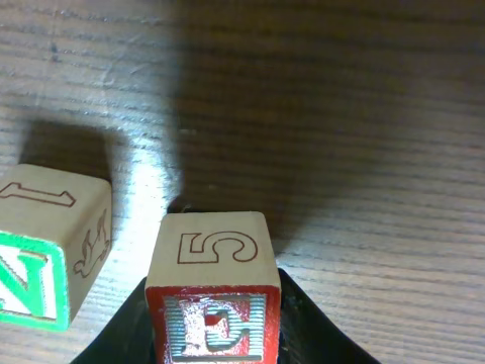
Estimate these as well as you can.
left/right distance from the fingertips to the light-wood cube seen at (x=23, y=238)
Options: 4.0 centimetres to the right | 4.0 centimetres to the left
4.0 centimetres to the left
